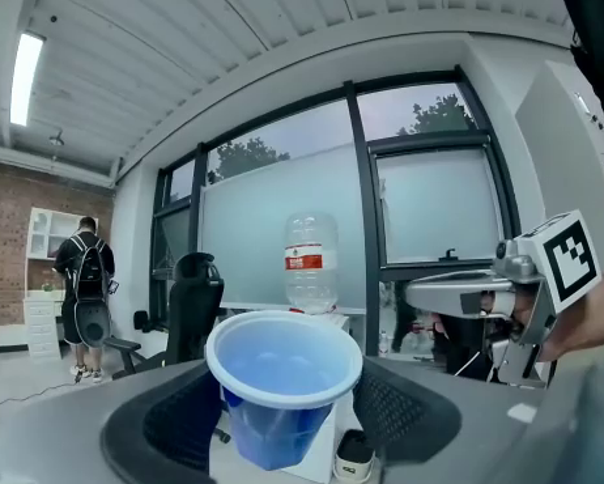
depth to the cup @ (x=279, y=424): 0.2 feet
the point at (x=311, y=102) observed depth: 5.1 feet
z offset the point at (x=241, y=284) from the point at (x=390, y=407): 5.0 feet
